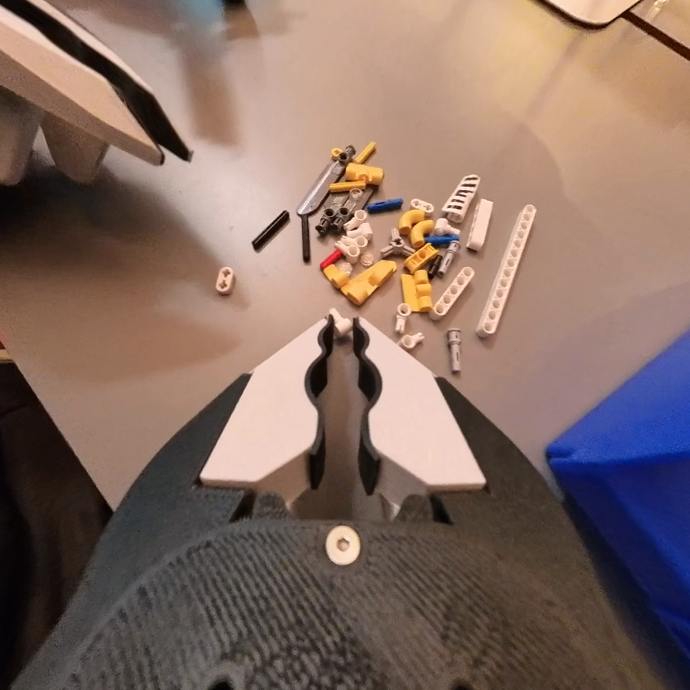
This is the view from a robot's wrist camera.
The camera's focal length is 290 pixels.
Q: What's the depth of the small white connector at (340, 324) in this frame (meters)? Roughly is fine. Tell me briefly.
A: The depth of the small white connector at (340, 324) is 0.16m.
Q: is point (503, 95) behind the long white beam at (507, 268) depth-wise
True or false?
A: True
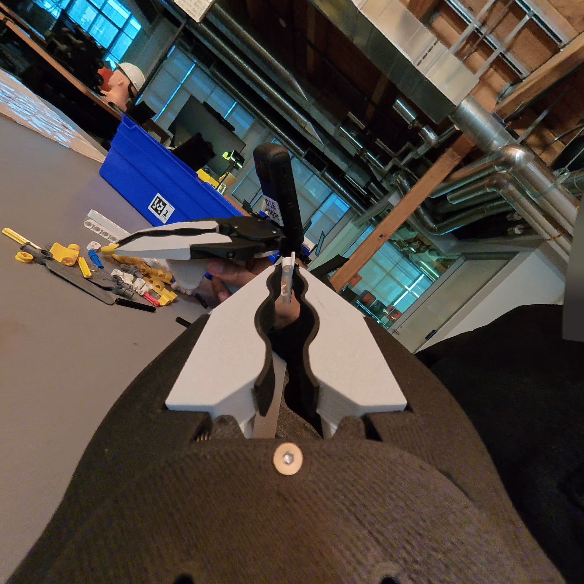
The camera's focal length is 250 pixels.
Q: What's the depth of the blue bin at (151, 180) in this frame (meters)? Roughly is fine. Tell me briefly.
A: The depth of the blue bin at (151, 180) is 0.38m.
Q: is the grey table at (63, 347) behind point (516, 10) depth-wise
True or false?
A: False
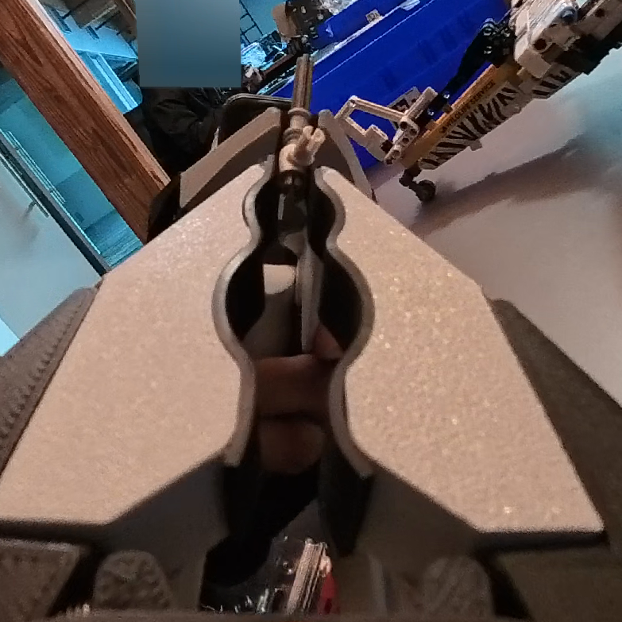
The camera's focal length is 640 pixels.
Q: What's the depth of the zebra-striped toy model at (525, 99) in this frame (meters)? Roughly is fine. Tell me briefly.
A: The depth of the zebra-striped toy model at (525, 99) is 0.39m.
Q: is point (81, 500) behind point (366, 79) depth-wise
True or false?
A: False
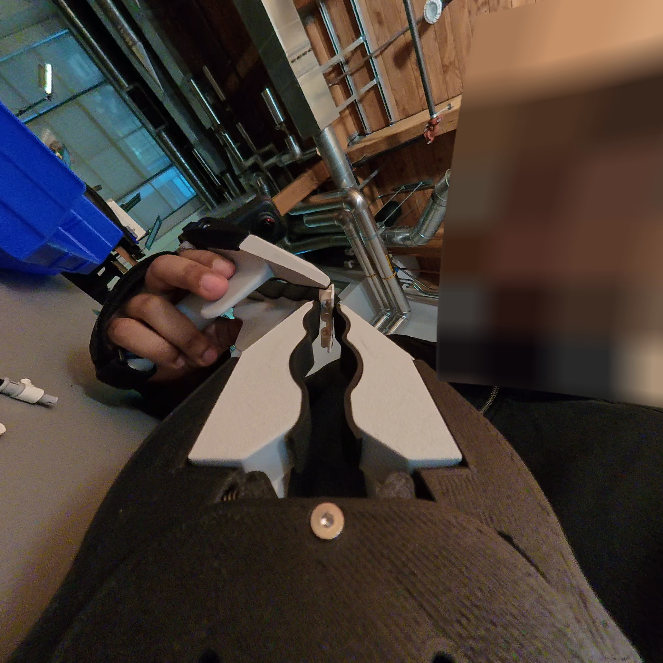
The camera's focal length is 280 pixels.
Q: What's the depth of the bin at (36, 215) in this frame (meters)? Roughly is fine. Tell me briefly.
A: The depth of the bin at (36, 215) is 0.21m.
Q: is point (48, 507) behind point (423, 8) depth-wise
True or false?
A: False
